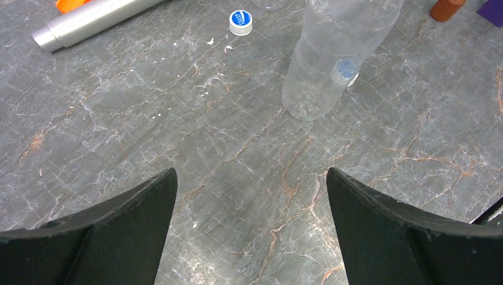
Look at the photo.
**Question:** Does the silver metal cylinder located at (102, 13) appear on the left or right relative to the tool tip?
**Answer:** Left.

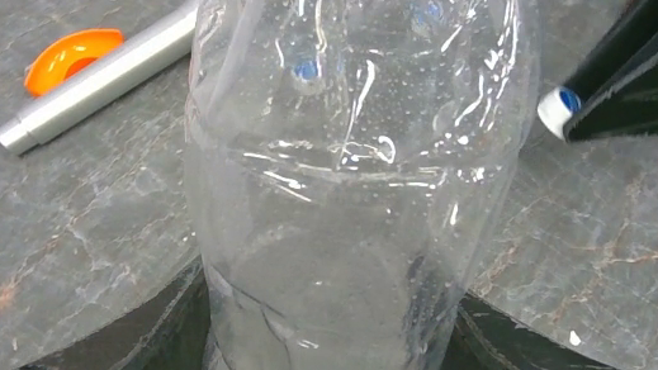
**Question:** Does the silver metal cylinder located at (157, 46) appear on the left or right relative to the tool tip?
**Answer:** Left.

